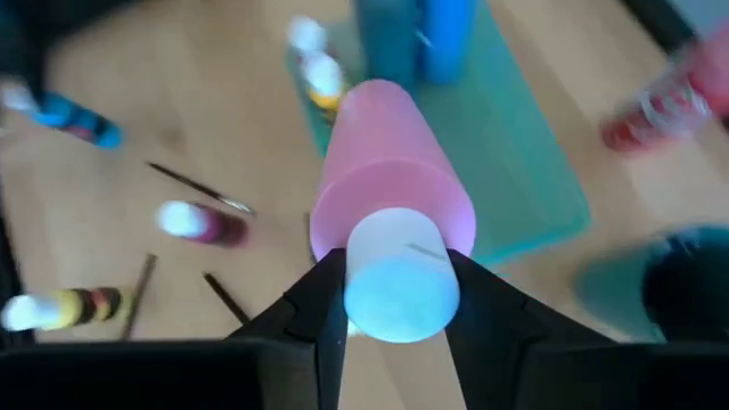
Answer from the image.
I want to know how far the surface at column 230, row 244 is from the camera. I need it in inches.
Roughly 14.2in.
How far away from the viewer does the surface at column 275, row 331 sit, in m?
Close to 0.060m.
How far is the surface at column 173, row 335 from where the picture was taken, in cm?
The depth is 37.4cm.
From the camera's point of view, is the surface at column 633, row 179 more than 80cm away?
no
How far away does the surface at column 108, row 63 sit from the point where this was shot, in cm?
It's roughly 45.2cm from the lens.
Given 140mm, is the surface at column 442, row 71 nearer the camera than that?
no
